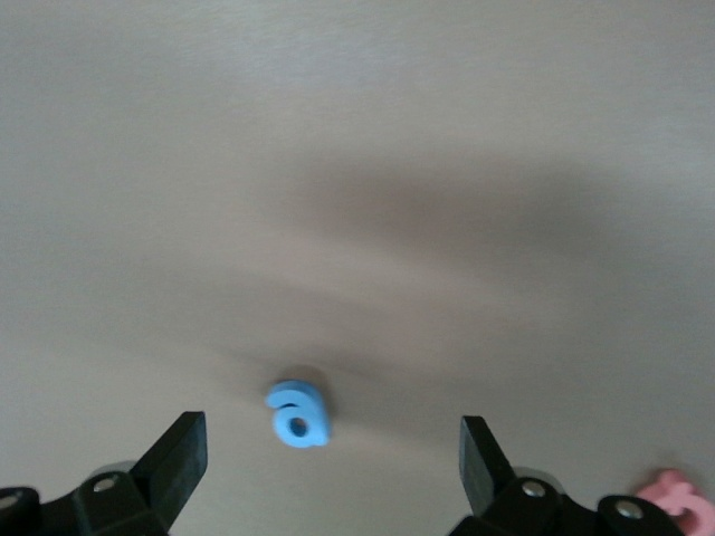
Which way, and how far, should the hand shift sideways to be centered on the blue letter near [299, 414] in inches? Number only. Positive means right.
-0.7
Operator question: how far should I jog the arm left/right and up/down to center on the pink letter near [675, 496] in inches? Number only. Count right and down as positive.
5.9, 1.6
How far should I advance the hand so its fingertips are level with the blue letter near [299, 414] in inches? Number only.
1.5
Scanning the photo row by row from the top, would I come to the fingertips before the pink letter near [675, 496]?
yes
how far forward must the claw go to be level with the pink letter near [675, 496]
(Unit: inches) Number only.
1.0
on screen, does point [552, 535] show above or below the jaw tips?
below
